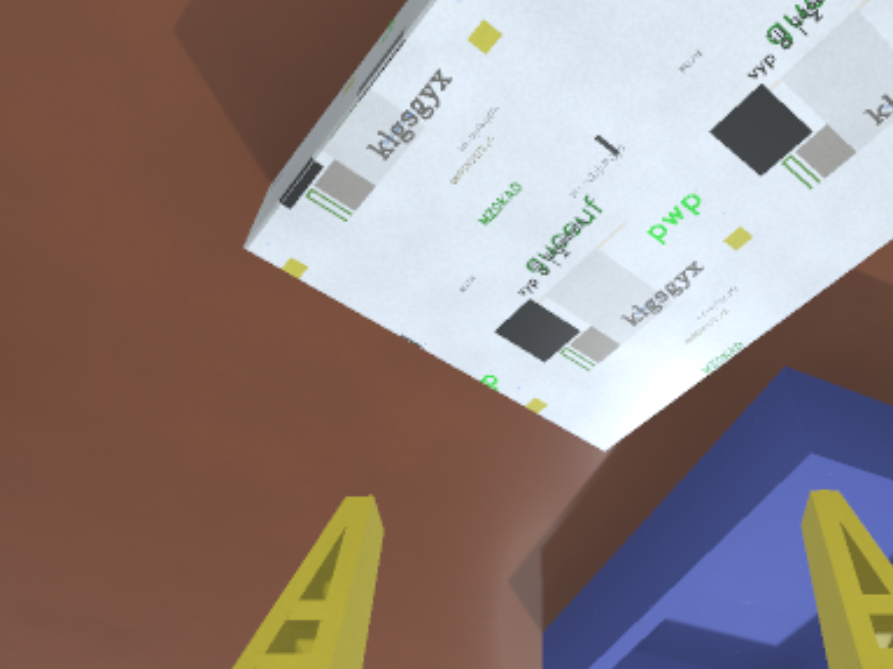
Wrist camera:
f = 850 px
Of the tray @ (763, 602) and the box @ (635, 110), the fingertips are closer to the box.
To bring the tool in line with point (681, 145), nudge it right.
